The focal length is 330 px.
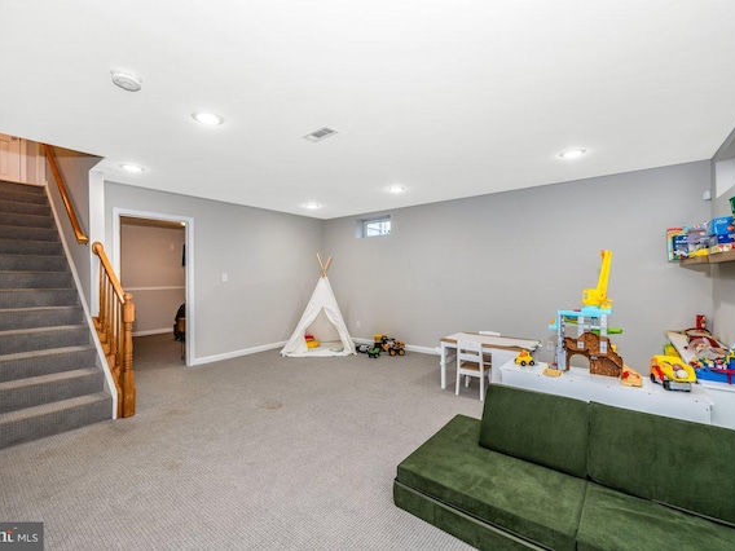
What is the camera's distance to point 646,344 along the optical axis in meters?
3.80

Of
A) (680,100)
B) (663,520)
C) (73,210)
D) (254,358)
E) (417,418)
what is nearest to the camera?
(663,520)

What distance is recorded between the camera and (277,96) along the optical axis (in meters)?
2.21

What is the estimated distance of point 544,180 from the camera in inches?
165

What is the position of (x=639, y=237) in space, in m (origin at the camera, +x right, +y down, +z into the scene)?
(3.12, -0.44, 3.82)

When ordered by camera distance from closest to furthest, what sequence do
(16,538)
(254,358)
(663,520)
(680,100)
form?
(663,520) → (16,538) → (680,100) → (254,358)

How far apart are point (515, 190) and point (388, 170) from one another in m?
2.06

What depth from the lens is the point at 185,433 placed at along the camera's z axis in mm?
2927

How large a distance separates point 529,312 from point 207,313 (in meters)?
4.71

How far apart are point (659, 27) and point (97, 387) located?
502cm

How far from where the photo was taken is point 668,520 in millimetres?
1423

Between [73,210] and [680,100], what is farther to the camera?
[73,210]

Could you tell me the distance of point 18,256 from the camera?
3.90m

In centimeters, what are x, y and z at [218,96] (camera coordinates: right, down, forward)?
(-99, -118, 222)

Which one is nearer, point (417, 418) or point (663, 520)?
point (663, 520)

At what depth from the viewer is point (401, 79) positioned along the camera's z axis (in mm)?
2017

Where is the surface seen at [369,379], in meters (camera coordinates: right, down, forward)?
(0.03, 1.36, 4.35)

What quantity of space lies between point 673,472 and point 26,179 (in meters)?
8.39

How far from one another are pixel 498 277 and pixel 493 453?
10.6 feet

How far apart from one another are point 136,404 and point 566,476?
3.93 metres

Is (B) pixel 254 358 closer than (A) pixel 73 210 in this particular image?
No

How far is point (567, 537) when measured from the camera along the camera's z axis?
1368 mm

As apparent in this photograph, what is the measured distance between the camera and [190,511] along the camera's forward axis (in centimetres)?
198
